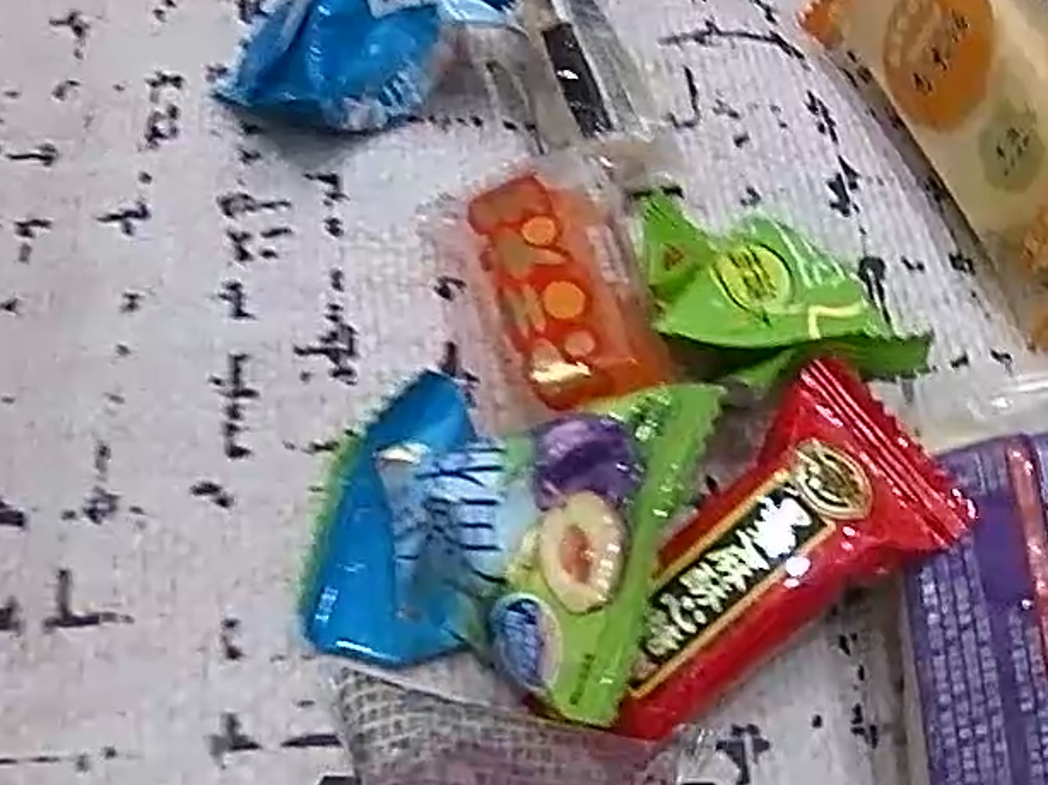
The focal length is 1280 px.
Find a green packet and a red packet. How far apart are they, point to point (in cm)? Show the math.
Green packet: at (768, 293), depth: about 19.4 cm
Red packet: at (785, 549), depth: about 18.0 cm
Offset across the image: about 3.9 cm
Depth offset = 19.4 - 18.0 = 1.4 cm
Total distance = sqrt(offset across the image^2 + depth offset^2) = sqrt(3.9^2 + 1.4^2) = 4.1 cm
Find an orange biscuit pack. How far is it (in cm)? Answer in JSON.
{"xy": [1007, 122], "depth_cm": 21.6}
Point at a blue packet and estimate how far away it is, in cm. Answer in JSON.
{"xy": [400, 532], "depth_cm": 18.5}
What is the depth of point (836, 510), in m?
0.181
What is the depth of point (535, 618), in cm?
17.3
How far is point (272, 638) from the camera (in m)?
0.188
